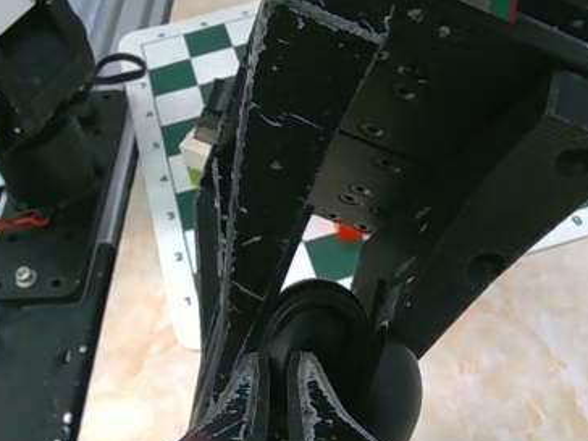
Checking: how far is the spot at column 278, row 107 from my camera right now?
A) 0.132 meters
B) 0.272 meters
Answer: A) 0.132 meters
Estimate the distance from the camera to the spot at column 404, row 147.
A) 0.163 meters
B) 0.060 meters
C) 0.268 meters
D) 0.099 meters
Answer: A) 0.163 meters
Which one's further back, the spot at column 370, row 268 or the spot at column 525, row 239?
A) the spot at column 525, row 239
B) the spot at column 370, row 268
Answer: B) the spot at column 370, row 268
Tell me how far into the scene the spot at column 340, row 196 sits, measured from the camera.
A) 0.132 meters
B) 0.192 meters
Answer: B) 0.192 meters
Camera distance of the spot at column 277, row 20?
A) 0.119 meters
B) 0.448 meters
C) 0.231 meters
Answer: A) 0.119 meters
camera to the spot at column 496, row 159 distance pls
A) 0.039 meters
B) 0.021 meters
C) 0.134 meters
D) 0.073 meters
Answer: C) 0.134 meters
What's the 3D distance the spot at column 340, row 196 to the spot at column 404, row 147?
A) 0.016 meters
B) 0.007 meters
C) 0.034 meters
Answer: C) 0.034 meters
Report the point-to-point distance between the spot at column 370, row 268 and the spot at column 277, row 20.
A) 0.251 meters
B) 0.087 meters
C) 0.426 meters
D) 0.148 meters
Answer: B) 0.087 meters
